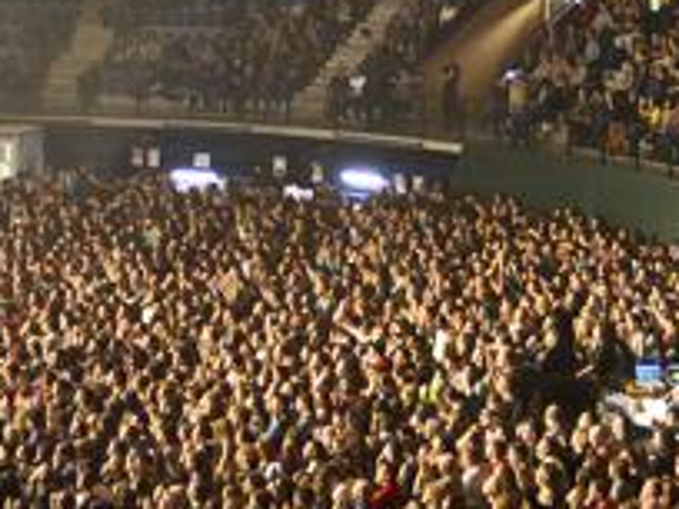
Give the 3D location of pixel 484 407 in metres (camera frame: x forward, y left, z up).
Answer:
(18.52, -1.01, -1.07)

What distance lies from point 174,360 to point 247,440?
111 inches

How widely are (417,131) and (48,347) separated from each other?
1538cm

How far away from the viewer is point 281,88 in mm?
39161

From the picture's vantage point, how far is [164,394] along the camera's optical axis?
18.8m

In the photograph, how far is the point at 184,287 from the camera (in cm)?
2324

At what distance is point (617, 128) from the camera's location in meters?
30.5

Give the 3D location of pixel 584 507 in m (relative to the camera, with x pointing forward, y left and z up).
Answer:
(14.23, -1.31, -1.36)

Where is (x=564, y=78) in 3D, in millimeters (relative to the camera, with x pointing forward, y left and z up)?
(33435, -2833, 2227)

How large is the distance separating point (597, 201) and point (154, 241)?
19.0 ft

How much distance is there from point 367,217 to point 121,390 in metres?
8.46

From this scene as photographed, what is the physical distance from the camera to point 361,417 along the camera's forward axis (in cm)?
1786

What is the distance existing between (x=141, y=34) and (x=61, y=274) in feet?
59.9

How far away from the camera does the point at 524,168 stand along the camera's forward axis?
32054mm

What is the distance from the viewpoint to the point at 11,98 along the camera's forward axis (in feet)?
138

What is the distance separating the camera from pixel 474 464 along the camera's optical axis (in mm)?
15611

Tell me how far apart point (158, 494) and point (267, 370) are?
3.47 m

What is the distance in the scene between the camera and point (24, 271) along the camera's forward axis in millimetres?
25013
